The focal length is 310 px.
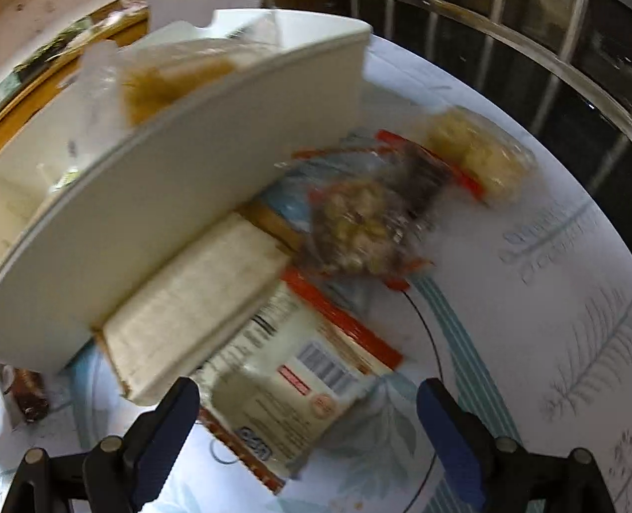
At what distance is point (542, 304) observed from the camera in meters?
0.14

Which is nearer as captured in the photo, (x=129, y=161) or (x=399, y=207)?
(x=129, y=161)

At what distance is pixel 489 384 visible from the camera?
0.415 feet

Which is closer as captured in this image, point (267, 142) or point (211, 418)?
point (211, 418)

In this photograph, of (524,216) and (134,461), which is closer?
(134,461)

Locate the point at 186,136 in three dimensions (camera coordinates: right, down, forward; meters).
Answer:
(-0.058, -0.057, 0.124)

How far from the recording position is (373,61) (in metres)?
0.30

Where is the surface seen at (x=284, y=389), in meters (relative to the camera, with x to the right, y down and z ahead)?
(-0.013, 0.056, 0.119)

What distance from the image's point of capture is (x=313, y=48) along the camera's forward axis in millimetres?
135

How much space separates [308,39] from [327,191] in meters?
0.14

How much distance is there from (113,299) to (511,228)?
25.1 centimetres

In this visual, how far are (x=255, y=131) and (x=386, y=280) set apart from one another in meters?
0.11

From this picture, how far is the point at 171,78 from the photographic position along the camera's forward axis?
0.12 meters

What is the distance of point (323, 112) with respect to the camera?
182 mm

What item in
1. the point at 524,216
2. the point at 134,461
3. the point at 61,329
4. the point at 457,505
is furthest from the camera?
the point at 524,216

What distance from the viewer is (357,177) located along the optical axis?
6.06 inches

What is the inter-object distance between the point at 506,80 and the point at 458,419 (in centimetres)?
48.0

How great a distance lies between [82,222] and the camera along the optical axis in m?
0.11

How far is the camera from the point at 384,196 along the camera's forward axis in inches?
5.80

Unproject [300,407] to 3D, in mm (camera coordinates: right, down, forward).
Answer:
(-6, 62, 115)

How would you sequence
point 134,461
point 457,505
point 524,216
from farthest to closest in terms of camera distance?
1. point 524,216
2. point 457,505
3. point 134,461

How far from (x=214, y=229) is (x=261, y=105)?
0.247ft

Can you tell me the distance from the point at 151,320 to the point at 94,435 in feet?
0.27
